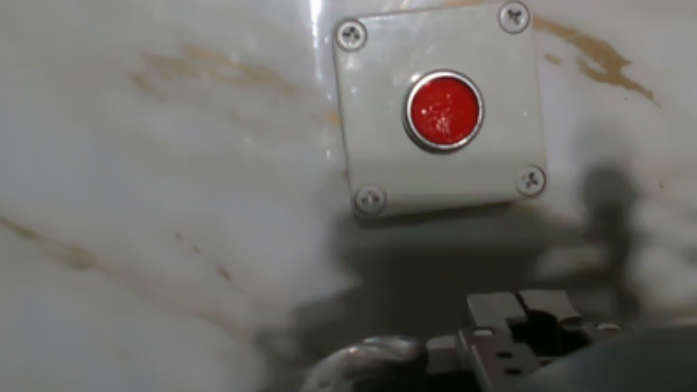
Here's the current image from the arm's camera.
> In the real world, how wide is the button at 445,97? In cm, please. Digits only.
2.8
